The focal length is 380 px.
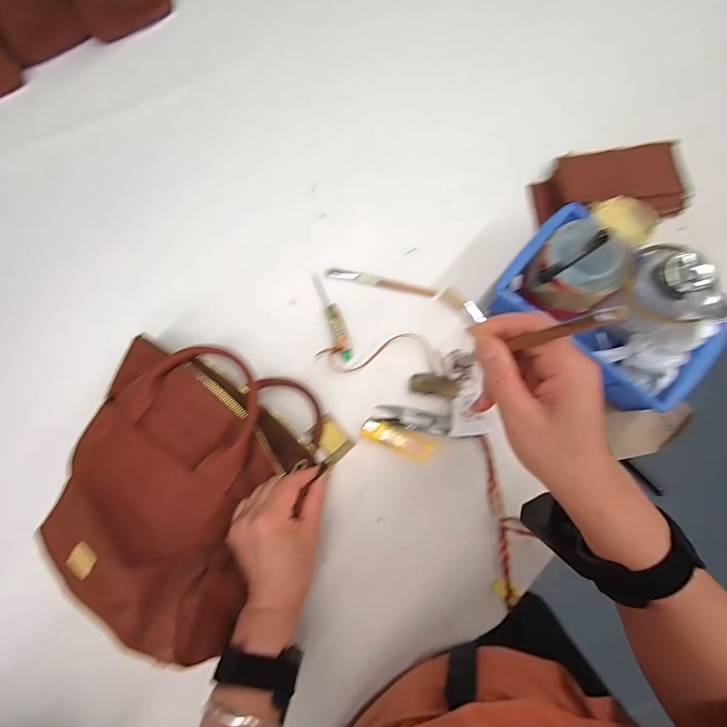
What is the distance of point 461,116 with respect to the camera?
50.9cm

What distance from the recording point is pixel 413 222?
1.548 ft

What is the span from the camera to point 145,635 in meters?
0.285

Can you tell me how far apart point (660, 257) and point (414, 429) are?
285 millimetres

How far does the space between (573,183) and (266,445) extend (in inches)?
18.47

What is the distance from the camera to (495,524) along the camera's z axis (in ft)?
1.257

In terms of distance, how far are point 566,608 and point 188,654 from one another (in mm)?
390

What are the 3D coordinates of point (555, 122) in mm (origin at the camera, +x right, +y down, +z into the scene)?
(264, -331, 521)

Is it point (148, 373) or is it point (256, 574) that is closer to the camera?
point (256, 574)

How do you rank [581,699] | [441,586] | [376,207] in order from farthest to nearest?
[376,207], [441,586], [581,699]

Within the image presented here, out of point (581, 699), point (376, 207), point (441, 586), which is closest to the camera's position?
point (581, 699)

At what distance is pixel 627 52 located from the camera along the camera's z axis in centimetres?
56.4

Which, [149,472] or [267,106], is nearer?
[149,472]

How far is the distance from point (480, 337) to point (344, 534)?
25.8 cm

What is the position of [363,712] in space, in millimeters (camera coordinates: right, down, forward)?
(0, 314, 344)

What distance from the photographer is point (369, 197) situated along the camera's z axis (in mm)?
475

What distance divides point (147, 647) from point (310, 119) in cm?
57.3

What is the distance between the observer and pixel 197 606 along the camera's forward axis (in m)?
0.298

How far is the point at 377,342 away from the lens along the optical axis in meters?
0.431

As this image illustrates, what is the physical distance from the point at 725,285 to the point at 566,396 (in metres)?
0.420

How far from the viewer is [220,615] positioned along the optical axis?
31.7 cm

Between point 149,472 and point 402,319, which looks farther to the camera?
point 402,319

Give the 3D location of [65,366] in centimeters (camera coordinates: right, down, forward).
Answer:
(-44.4, 0.4, 55.9)
